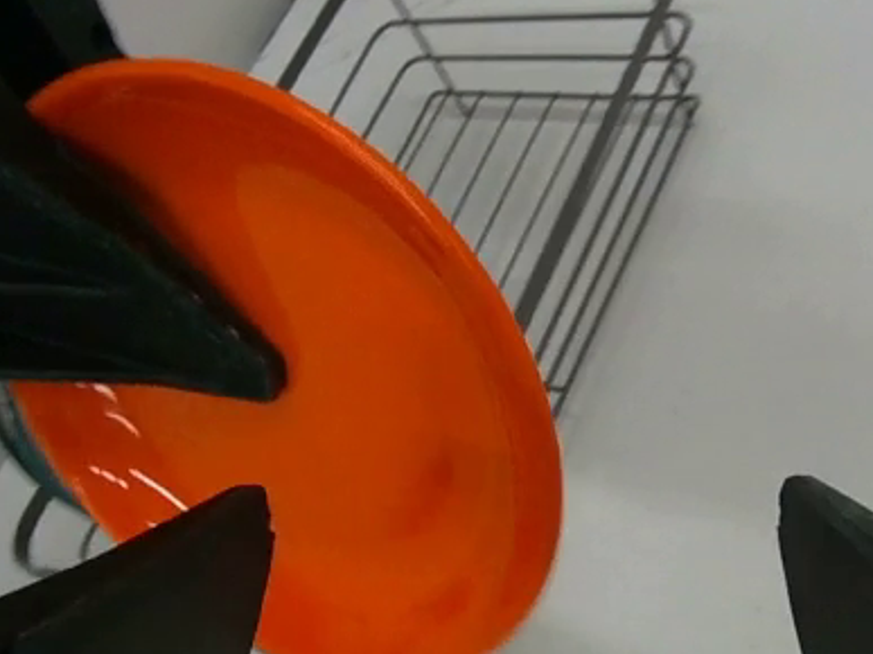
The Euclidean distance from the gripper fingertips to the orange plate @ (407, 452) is 55 millimetres.
